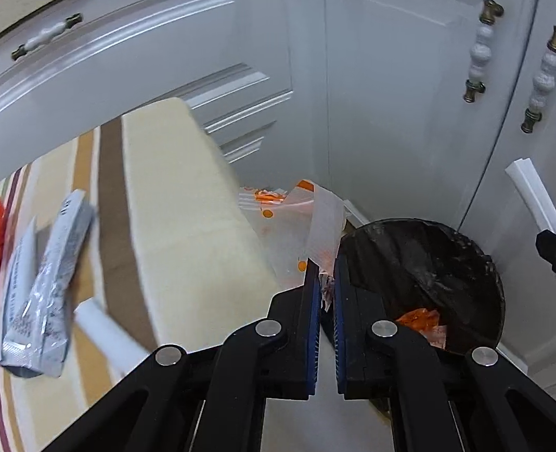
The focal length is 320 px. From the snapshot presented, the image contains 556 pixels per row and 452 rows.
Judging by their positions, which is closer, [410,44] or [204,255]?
[204,255]

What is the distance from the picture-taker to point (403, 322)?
17.01 inches

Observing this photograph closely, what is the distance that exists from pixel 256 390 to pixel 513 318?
0.54 meters

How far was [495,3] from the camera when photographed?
0.613 feet

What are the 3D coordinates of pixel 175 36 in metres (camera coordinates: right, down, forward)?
(-0.170, -0.283, 0.417)

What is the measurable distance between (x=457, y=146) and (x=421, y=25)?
165 millimetres

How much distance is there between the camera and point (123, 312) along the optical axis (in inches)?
7.02

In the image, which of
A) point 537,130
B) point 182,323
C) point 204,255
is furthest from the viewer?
point 537,130

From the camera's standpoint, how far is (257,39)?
0.49m

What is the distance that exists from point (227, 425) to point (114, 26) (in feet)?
1.63

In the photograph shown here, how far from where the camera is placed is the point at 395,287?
46.6cm

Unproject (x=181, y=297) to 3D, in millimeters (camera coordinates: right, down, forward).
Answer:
(-58, 42, 181)

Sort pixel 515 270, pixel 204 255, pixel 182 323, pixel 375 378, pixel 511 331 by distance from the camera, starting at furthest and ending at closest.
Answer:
pixel 511 331, pixel 515 270, pixel 204 255, pixel 182 323, pixel 375 378

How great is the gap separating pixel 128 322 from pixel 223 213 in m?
0.10

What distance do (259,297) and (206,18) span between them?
44.8cm

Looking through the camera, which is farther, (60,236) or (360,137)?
(360,137)

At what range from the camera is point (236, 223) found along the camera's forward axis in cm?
21.1

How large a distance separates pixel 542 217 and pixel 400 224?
318mm

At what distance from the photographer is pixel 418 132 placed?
0.41 metres

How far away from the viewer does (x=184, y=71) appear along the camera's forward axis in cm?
46.9

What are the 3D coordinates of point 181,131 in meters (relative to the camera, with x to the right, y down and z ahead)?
(-0.094, -0.087, 0.287)

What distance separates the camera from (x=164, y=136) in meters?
0.29

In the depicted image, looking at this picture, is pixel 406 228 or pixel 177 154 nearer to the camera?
pixel 177 154
